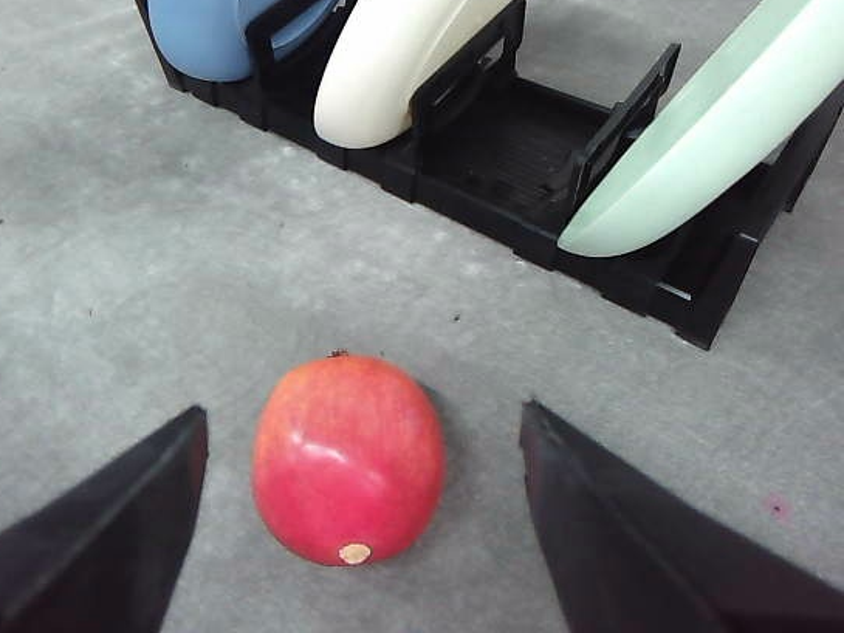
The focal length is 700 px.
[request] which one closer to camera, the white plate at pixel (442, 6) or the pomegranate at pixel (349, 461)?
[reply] The pomegranate.
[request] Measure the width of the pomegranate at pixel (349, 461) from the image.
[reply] 7.3 cm.
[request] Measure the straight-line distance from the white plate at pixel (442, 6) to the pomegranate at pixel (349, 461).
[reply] 19.4 cm.
